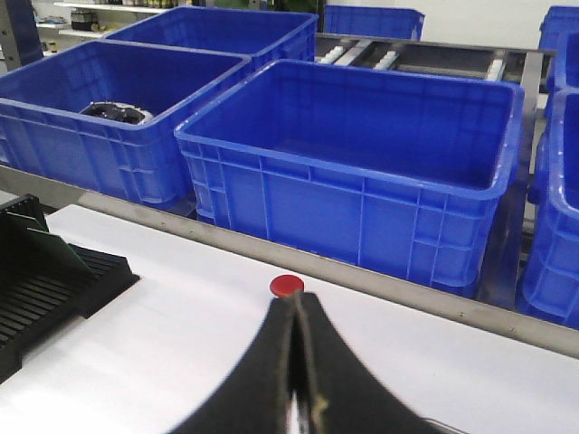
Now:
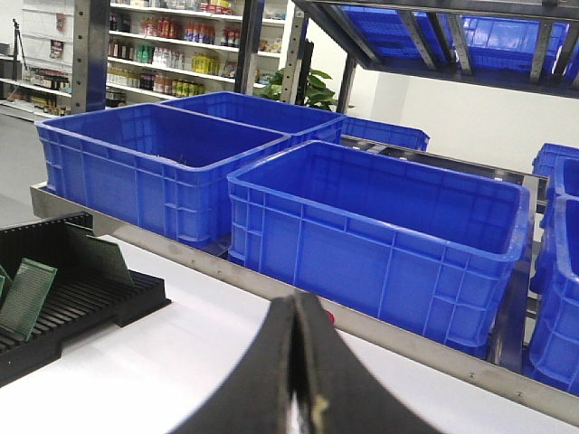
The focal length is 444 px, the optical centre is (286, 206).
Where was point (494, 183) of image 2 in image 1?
[483, 84]
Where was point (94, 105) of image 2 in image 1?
[30, 55]
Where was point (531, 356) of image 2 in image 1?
[524, 289]
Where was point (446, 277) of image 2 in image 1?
[424, 219]
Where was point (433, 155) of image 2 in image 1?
[425, 43]
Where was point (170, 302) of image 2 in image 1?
[139, 278]
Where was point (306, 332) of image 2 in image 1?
on the gripper
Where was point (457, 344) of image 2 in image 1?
[443, 285]
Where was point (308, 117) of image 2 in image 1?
[275, 23]
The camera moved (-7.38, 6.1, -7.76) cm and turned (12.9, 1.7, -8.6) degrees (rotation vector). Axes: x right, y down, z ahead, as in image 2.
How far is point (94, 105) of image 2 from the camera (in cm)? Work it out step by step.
In image 1: (30, 55)
Lens distortion: small
Without the rotation = (30, 55) rotated by (-12.9, -1.7, 8.6) degrees = (45, 123)
Parallax in x = 45 − 94 = -49 px
Pixels from centre = 45 − 286 = -241 px
Depth = (focal length × move right − pixels from centre × move ahead) ÷ parallax = (444 × (-7.38) − (-241) × (-7.76)) ÷ (-49) = (-3276.72 − 1870.16) ÷ (-49) = -5146.88 ÷ (-49) = 105.0 cm
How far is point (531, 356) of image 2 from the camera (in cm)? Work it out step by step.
In image 1: (524, 289)
Lens distortion: small
Without the rotation = (524, 289) rotated by (-12.9, -1.7, 8.6) degrees = (502, 434)
Parallax in y = 434 − 356 = 78 px
Pixels from centre = 434 − 206 = 228 px
Depth = (focal length × move down − pixels from centre × move ahead) ÷ parallax = (444 × 6.1 − 228 × (-7.76)) ÷ 78 = (2708.4 − (-1769.28)) ÷ 78 = 4477.68 ÷ 78 = 57.4 cm
